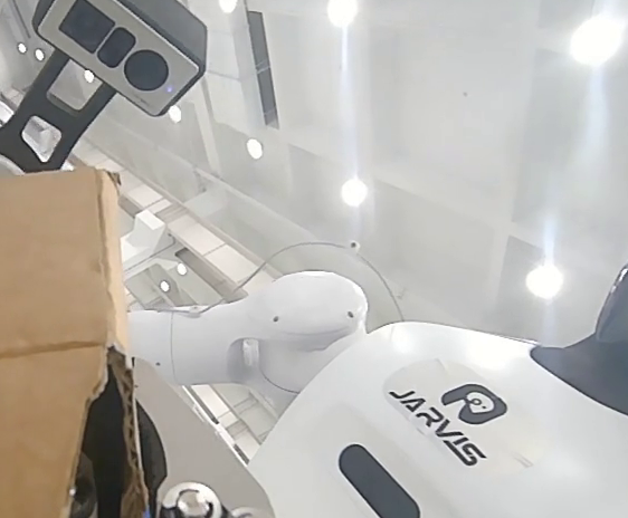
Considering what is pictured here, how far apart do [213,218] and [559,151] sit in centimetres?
364.1

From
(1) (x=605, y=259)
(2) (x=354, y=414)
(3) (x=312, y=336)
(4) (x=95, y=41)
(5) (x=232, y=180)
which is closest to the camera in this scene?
(4) (x=95, y=41)

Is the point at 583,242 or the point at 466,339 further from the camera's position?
the point at 583,242

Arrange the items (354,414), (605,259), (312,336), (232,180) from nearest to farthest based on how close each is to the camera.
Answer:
(354,414) → (312,336) → (605,259) → (232,180)

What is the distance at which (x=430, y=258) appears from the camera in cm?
557.9

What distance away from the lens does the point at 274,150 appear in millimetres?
6101

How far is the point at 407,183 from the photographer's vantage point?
531.5 centimetres

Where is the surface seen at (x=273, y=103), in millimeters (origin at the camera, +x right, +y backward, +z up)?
(-428, -5912, 1557)

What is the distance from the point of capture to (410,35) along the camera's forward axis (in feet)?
16.06

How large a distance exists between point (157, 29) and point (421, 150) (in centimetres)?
518.3

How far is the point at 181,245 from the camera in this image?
6835 millimetres

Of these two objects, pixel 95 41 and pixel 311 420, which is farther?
pixel 311 420

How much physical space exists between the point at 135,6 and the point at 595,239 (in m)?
5.11

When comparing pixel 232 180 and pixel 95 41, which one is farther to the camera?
pixel 232 180

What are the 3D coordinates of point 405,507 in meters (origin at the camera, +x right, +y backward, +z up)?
(0.058, -0.336, -0.150)

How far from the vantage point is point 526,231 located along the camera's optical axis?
16.751ft

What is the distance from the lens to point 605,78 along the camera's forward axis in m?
4.42

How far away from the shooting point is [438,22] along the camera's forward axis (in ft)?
15.54

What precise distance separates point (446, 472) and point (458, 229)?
5119 mm

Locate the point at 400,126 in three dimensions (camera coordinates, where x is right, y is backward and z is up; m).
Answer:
(0.680, -5.273, 1.091)

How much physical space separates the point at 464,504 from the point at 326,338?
23.4cm

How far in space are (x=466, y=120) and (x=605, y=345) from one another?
15.403 feet

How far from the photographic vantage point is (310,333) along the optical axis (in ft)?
1.73
